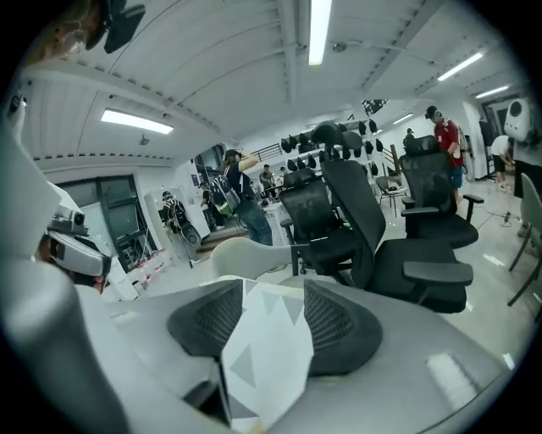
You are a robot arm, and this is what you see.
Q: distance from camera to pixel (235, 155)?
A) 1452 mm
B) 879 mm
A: A)
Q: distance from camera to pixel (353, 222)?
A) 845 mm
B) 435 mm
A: B)
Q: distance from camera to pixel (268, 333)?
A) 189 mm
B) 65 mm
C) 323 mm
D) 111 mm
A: A)
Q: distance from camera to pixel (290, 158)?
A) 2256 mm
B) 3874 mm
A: A)
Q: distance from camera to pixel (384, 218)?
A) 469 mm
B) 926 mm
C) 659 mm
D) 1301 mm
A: C)
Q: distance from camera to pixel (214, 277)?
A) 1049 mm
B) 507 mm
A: B)
